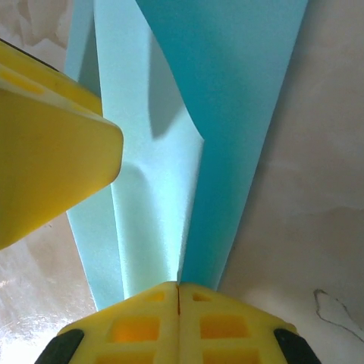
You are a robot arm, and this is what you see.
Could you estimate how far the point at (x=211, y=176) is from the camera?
0.091 metres
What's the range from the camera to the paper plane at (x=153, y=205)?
0.104 metres
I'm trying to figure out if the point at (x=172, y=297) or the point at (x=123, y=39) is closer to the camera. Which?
The point at (x=172, y=297)
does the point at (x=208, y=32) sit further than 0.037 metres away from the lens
Yes
